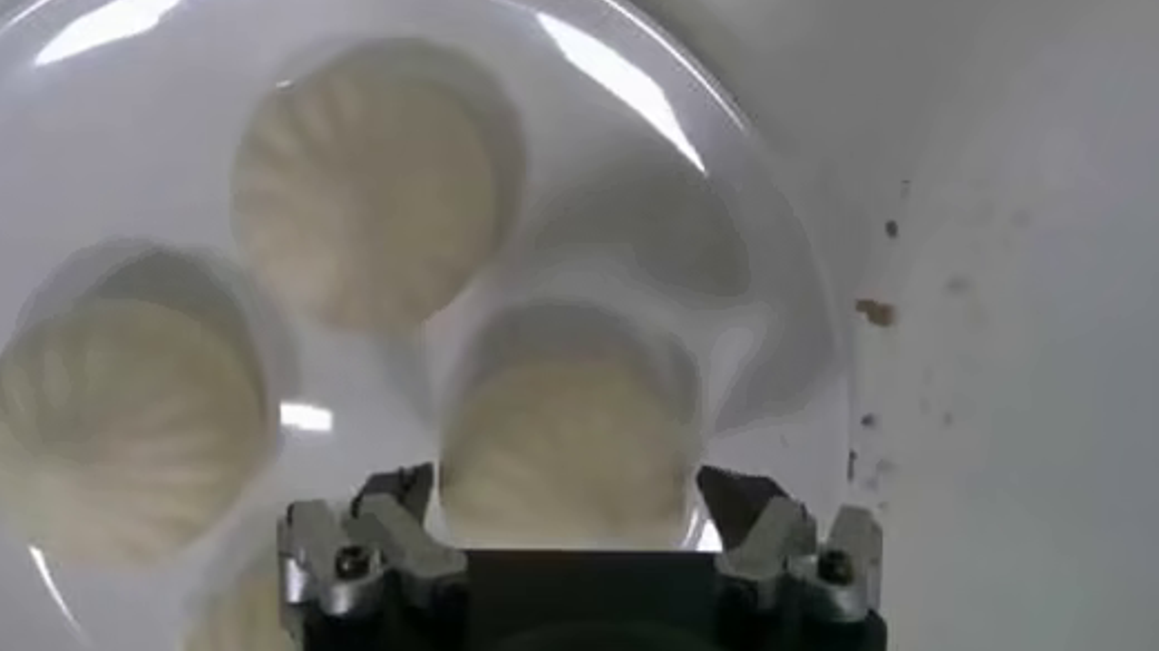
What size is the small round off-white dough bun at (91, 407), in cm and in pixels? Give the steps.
Real size ≈ 7.7 cm
Edge pixels: (20, 336), (209, 525)
Size in pixels = √((209 - 20)² + (525 - 336)²) = 267 px
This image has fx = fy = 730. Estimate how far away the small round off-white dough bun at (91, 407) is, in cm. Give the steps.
Depth = focal length × real size / size in pixels = 730 × 7.7 / 267 = 21.1 cm
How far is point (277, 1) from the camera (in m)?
0.22
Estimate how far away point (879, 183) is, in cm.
25.5
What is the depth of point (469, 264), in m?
0.22
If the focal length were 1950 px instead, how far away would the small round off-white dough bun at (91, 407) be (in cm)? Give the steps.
Depth = focal length × real size / size in pixels = 1950 × 7.7 / 267 = 56.2 cm
